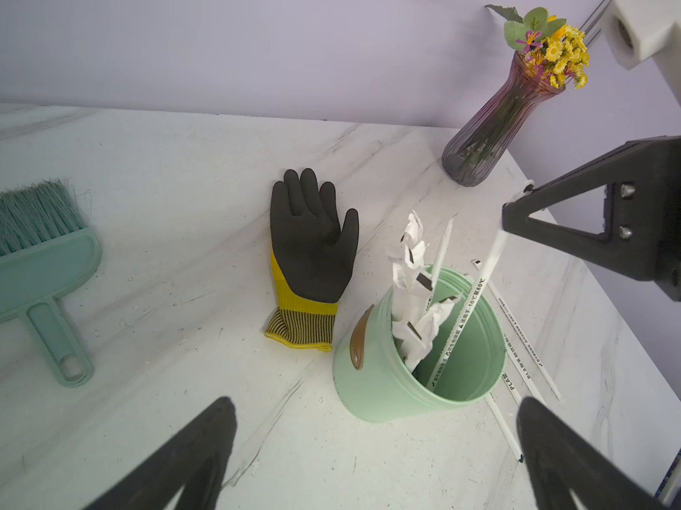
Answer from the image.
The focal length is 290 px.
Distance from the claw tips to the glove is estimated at 29.4 centimeters.
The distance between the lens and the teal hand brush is 26.9 centimeters.
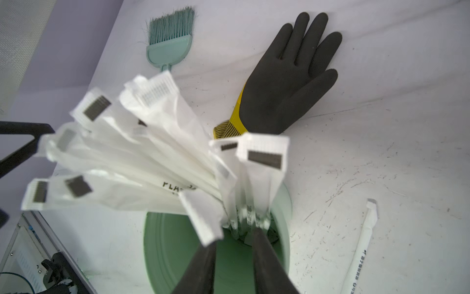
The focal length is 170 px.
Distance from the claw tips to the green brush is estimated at 41.4 centimeters.
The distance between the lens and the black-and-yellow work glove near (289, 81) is 24.2 centimeters.
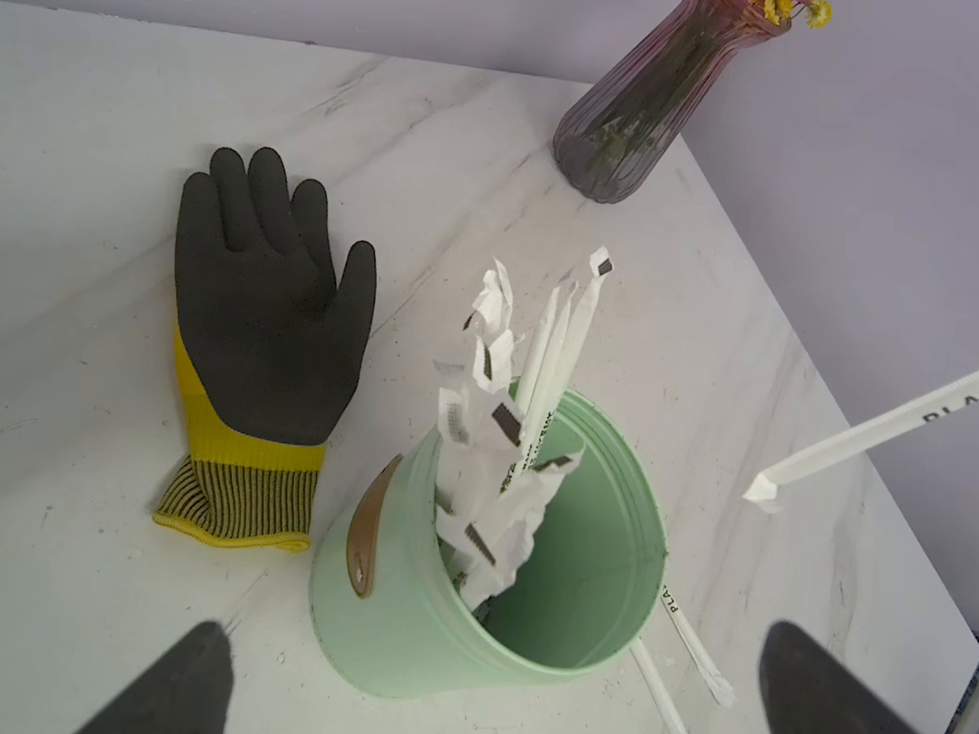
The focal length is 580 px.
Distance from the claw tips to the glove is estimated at 28.6 centimeters.
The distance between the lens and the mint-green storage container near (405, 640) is 22.0 centimeters.
